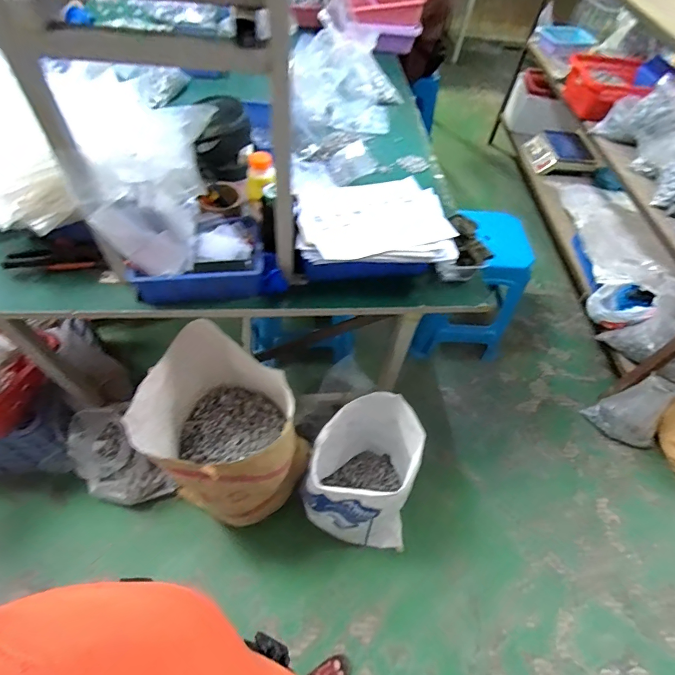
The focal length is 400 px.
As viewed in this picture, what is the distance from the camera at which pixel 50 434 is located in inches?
46.69

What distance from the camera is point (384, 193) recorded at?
90.8cm

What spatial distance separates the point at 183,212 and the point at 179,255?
0.350 feet

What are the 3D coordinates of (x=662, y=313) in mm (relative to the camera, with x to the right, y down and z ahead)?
(1083, -76, 1332)

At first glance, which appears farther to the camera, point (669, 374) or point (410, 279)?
point (669, 374)

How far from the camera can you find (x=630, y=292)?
1.479 m

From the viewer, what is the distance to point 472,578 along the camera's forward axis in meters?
1.129

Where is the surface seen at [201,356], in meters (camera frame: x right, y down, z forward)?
(-0.322, 0.048, 0.949)

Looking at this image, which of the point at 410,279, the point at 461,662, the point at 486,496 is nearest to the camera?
the point at 410,279

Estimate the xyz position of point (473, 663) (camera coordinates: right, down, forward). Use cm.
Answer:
(36.4, 87.5, 102.6)

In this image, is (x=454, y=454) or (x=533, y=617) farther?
(x=454, y=454)

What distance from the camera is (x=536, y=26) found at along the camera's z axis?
2.055 m

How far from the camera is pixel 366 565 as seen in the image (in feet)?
3.845

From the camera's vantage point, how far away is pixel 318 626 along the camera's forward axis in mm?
1082

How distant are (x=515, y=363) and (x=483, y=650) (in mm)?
1002

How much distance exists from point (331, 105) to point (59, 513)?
4.846 ft

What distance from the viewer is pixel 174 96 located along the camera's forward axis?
1.271 meters

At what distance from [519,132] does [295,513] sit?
7.282 ft

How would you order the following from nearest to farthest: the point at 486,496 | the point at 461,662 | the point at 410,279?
1. the point at 410,279
2. the point at 461,662
3. the point at 486,496

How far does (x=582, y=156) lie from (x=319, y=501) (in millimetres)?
2056

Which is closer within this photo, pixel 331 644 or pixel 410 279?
pixel 410 279

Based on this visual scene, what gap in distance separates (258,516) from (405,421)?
1.659 ft

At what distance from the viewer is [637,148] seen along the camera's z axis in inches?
56.40
